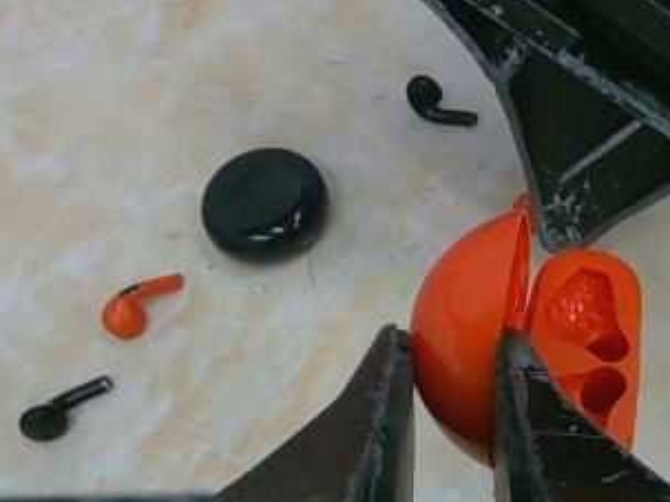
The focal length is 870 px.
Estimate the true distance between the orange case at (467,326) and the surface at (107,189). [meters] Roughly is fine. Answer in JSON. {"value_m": 0.27}
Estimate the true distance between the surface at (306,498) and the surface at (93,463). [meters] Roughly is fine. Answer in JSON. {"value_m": 0.25}
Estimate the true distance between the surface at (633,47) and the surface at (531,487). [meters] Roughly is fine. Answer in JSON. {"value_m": 0.17}
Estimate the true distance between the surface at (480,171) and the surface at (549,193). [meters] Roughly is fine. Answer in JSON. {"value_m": 0.07}
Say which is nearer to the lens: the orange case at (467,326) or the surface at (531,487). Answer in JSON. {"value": "surface at (531,487)"}
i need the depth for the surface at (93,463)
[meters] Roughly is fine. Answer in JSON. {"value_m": 0.31}
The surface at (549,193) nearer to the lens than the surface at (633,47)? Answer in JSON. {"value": false}
